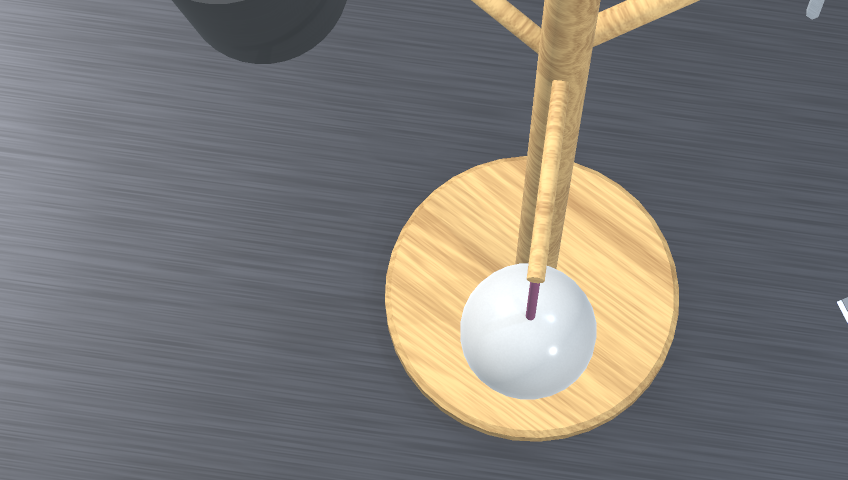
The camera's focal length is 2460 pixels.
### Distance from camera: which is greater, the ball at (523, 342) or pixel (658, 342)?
Pixel (658, 342).

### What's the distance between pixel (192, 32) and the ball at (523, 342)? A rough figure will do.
~38 cm.

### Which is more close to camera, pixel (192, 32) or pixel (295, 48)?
Pixel (295, 48).

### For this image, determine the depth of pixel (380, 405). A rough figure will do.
~124 cm.

